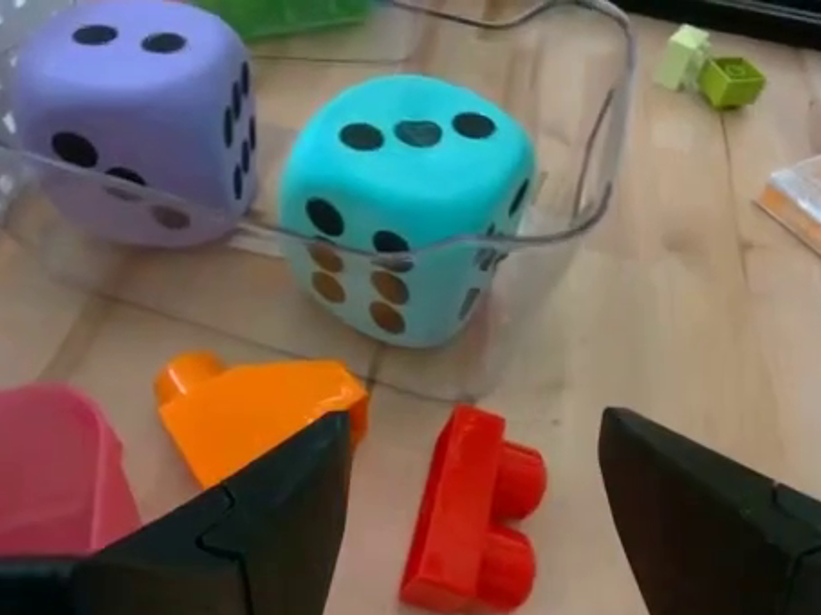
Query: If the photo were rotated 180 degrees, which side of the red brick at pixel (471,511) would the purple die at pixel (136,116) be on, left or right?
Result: Right.
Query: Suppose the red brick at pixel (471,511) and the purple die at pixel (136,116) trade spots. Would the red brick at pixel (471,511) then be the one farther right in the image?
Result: No.
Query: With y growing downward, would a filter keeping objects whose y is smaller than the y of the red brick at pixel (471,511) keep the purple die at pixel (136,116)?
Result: Yes.
